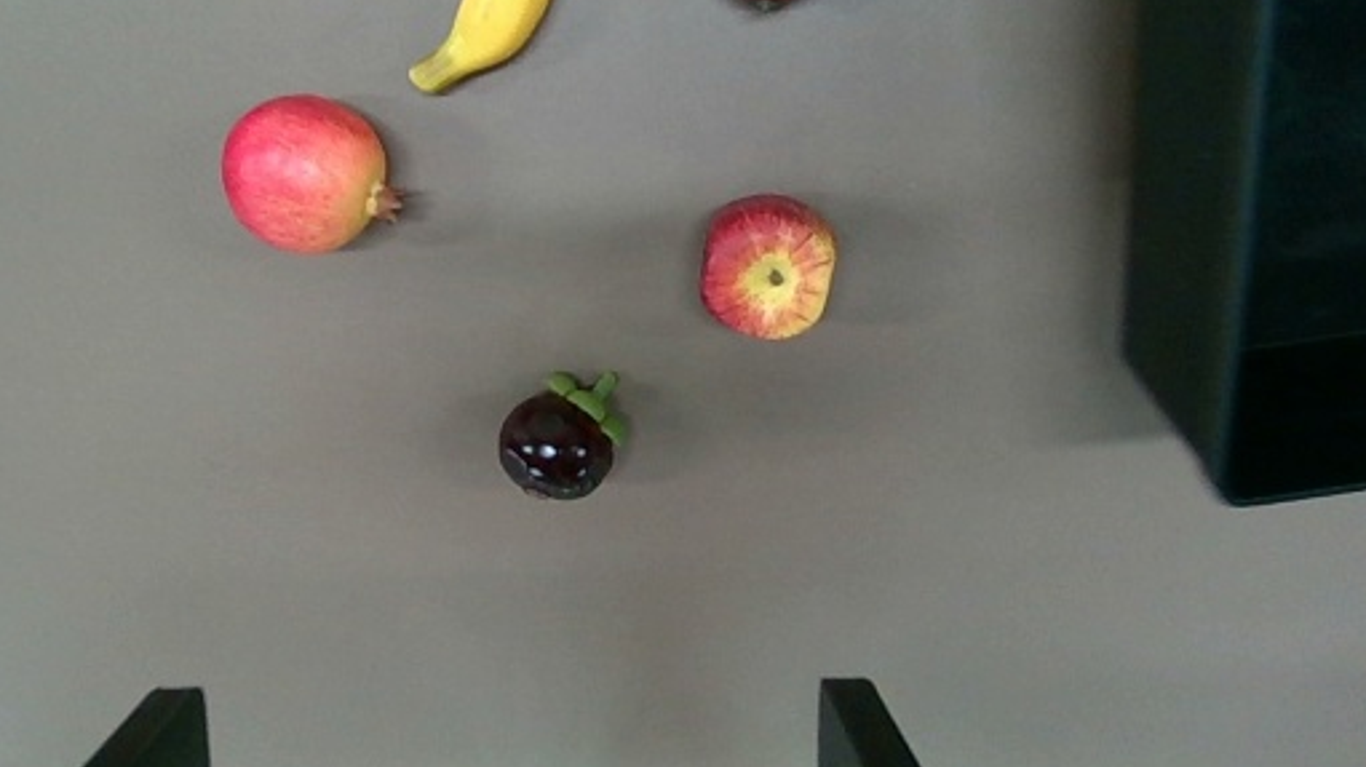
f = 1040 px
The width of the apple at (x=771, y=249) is 6.0 centimeters.
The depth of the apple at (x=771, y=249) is 48.3 centimeters.
